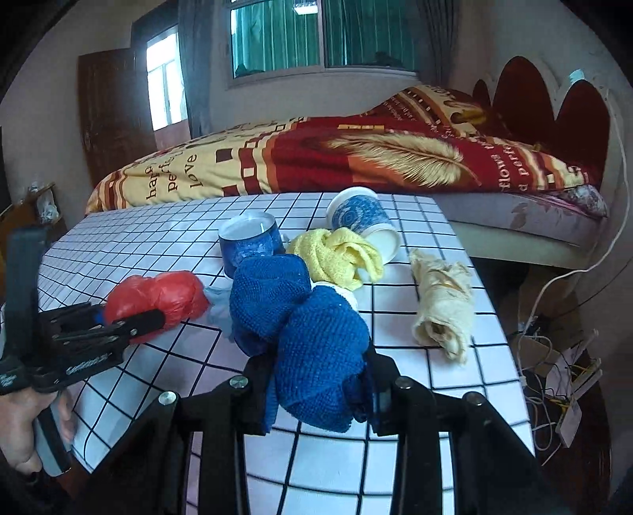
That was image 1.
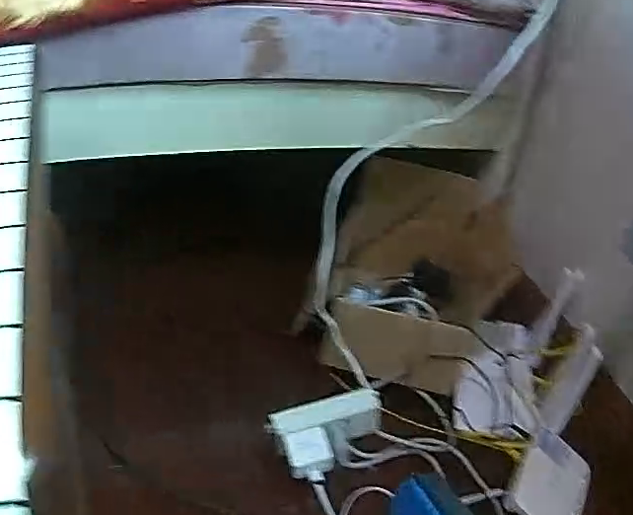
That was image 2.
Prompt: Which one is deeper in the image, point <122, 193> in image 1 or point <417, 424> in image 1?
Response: point <122, 193> in image 1

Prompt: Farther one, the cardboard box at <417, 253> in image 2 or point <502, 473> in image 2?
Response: the cardboard box at <417, 253> in image 2

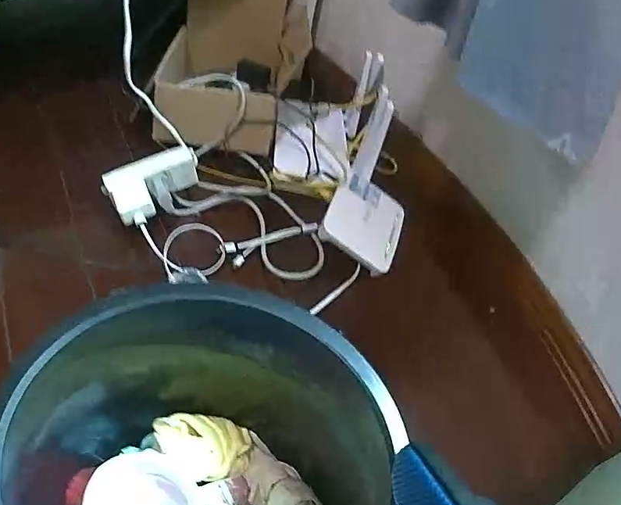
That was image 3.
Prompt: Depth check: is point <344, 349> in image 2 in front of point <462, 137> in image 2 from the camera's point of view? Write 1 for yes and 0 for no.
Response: 1

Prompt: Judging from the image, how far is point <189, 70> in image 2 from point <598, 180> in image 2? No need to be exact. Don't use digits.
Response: sixty centimetres

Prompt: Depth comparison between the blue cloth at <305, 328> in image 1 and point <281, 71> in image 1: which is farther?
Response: point <281, 71> in image 1

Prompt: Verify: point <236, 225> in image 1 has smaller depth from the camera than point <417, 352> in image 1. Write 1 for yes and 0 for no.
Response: 0

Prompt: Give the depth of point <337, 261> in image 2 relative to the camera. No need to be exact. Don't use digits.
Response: ninety-one centimetres

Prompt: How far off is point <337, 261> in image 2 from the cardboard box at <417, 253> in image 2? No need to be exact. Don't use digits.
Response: seventeen centimetres

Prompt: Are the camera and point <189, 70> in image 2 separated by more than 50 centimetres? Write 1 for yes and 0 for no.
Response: 1

